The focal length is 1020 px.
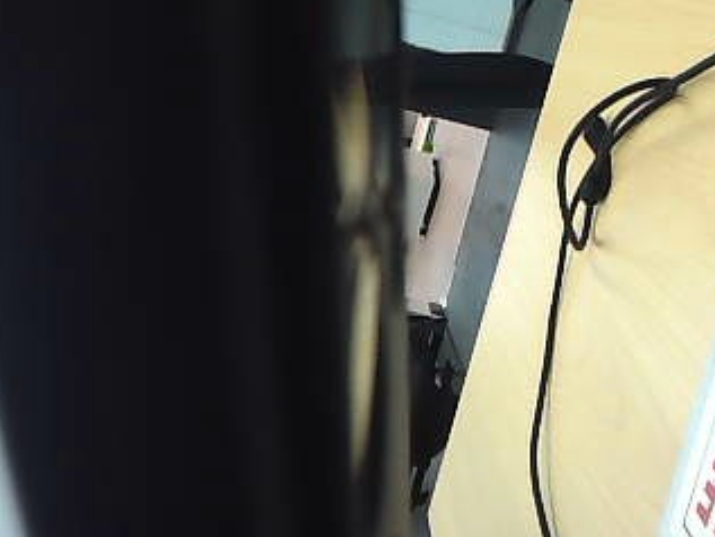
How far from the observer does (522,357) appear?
0.550 metres

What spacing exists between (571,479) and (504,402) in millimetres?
136

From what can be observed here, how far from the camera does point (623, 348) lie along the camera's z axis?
402 millimetres

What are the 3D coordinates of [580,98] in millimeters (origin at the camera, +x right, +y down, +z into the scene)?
(122, -93, 548)

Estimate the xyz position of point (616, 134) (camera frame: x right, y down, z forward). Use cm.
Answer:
(11.6, -6.0, 45.0)

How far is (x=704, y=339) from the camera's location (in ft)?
1.079

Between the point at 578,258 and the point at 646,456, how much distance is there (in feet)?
0.496

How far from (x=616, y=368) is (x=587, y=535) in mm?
65

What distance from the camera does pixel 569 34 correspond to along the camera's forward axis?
603mm

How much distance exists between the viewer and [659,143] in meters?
0.410

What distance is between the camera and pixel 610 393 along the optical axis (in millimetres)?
410

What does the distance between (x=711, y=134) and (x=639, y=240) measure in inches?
2.52

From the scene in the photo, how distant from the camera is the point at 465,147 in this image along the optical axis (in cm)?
514.6

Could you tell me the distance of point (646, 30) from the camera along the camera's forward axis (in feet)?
1.510

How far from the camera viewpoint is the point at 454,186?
514.3 centimetres

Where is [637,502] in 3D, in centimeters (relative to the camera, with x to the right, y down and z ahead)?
(9.7, 8.1, 35.8)
